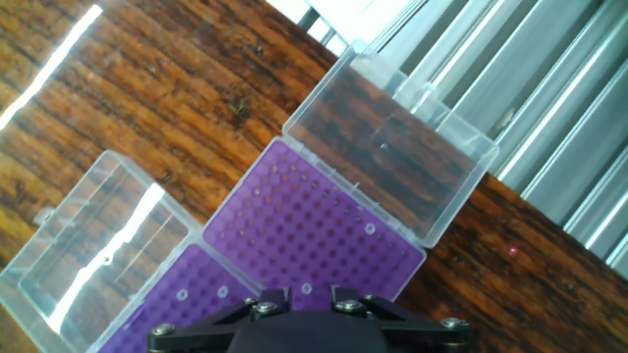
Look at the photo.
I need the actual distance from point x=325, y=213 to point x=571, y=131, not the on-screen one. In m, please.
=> 0.195 m
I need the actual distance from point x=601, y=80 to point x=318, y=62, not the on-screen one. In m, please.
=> 0.208 m
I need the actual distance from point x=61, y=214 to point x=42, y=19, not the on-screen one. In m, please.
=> 0.147 m
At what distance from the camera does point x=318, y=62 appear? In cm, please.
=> 32.8 cm
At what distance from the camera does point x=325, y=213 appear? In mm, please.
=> 280 mm
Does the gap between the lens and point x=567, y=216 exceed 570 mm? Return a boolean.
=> False
